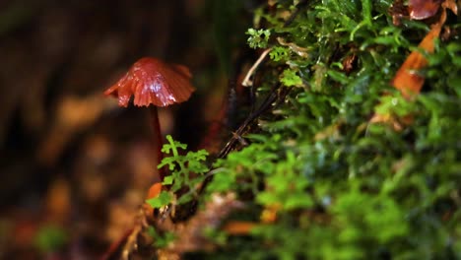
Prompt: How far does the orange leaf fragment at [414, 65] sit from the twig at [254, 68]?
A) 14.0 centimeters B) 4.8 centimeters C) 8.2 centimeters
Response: B

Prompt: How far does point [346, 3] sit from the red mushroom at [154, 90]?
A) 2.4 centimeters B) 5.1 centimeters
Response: B

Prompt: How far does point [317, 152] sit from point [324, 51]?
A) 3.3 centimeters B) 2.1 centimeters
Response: A

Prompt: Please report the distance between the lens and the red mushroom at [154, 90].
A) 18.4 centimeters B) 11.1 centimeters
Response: A

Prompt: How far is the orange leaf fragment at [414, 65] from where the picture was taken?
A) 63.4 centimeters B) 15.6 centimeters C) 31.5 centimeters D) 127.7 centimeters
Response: B

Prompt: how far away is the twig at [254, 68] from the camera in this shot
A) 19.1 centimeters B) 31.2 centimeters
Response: A

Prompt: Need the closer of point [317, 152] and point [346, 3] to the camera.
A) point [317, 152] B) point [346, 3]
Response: A

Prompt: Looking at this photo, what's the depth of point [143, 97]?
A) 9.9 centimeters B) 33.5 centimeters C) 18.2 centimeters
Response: C

